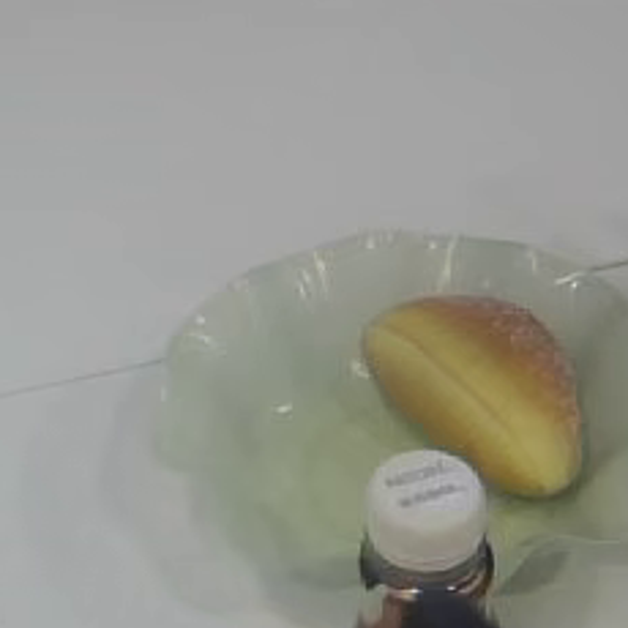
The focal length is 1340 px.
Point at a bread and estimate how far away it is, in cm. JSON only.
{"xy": [468, 367], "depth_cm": 55.0}
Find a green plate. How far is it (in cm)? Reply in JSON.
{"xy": [274, 419], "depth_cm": 60.7}
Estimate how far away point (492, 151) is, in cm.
76.7
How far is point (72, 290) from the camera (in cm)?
72.1
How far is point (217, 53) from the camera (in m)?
0.898
